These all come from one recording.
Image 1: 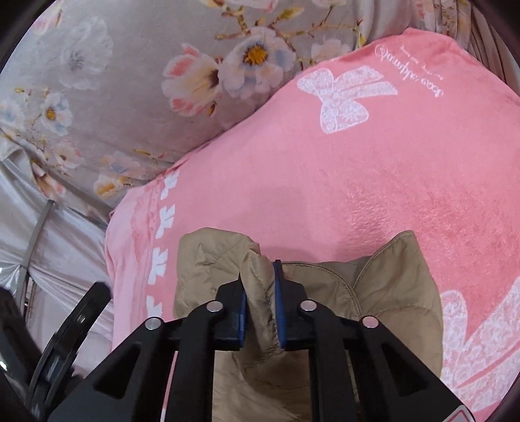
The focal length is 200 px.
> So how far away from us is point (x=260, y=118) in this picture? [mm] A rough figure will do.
519 millimeters.
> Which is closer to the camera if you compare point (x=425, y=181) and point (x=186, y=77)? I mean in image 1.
Point (x=425, y=181).
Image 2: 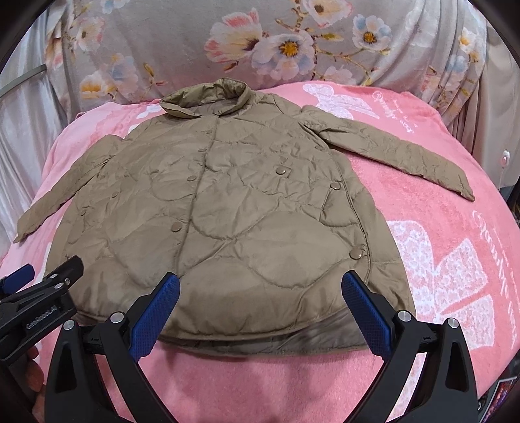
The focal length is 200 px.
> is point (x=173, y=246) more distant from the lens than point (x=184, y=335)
Yes.
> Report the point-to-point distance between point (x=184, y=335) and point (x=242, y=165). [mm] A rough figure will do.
223 millimeters.
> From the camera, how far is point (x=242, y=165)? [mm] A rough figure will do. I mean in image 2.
276 millimeters.
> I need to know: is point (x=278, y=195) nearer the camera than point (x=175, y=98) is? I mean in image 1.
Yes.
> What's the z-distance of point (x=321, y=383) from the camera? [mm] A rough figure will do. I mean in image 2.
125 millimeters.
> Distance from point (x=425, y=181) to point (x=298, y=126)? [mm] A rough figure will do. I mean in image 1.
294 millimeters.
